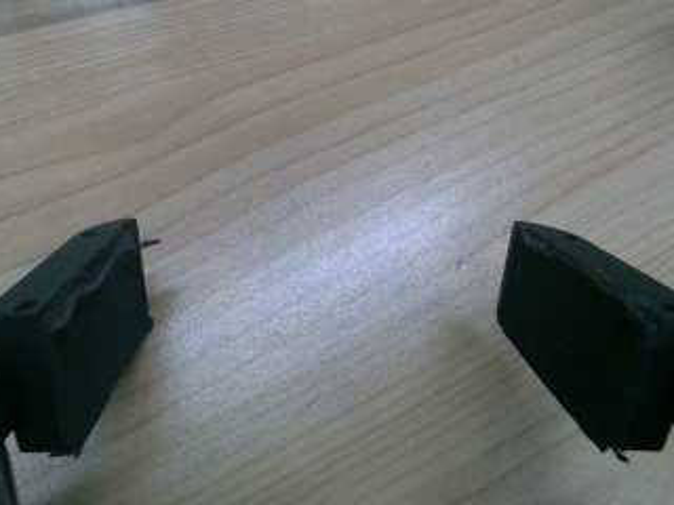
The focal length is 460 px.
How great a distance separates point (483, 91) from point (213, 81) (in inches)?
3.34

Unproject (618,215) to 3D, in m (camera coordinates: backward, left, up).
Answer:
(-0.137, -0.079, 0.010)

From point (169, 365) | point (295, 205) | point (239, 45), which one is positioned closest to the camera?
point (169, 365)

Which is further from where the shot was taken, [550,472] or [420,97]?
[420,97]

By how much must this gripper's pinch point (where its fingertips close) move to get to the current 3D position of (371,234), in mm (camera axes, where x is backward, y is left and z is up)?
(-8, -9, 7)

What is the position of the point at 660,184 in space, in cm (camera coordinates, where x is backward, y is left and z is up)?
(-14.5, -9.6, 2.0)

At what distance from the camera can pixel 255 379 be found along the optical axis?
9.9 cm

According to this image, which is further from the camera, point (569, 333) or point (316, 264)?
point (316, 264)

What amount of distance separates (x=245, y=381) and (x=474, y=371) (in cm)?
5.3

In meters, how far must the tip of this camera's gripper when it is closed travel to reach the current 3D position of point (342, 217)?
0.014

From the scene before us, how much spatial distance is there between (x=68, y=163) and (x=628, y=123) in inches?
6.67

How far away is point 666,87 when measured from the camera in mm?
166

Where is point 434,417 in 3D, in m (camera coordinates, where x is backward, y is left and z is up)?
(-0.102, -0.021, -0.036)

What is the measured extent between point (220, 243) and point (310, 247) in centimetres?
2.3

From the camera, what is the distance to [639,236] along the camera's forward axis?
135 millimetres

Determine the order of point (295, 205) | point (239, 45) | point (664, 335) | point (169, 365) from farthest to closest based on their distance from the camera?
1. point (239, 45)
2. point (295, 205)
3. point (169, 365)
4. point (664, 335)

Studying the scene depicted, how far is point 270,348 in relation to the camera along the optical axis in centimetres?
10.2

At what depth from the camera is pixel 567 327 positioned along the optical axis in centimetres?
8.2

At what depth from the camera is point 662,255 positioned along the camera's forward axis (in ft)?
0.437

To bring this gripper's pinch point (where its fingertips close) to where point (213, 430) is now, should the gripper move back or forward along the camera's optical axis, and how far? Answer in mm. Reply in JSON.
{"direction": "back", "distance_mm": 19}

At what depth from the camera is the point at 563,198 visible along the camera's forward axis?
0.447 feet

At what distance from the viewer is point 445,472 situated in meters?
0.098

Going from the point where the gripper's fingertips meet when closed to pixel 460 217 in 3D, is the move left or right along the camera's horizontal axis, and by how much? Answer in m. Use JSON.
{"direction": "right", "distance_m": 0.034}

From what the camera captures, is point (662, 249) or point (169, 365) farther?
point (662, 249)

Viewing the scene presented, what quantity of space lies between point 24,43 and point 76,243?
9.3 cm

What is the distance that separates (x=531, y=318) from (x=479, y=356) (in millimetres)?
23

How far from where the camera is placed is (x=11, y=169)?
0.359ft
